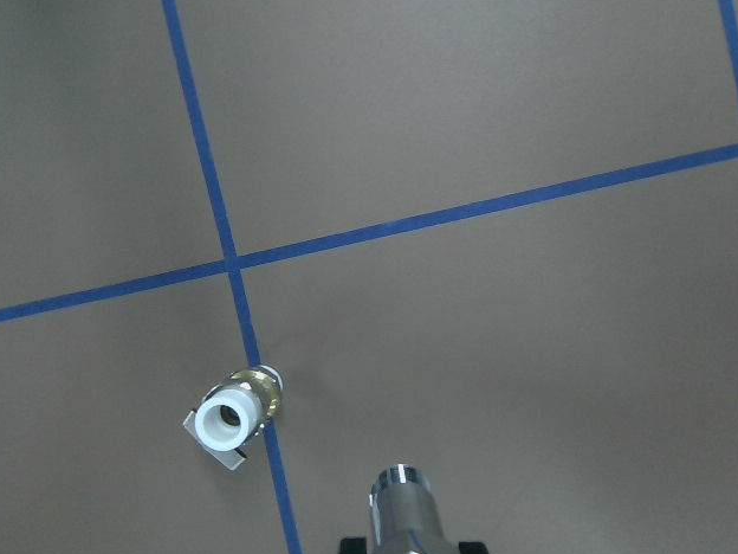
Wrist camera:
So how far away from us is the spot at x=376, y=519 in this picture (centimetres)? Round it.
17 centimetres.
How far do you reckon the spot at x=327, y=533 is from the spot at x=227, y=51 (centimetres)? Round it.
38 centimetres.
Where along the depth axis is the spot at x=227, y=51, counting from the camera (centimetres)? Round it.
41 centimetres.
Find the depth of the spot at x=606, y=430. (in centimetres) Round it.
40 centimetres.
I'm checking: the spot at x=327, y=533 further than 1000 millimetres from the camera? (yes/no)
No.
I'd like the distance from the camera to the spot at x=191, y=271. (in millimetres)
420 millimetres.
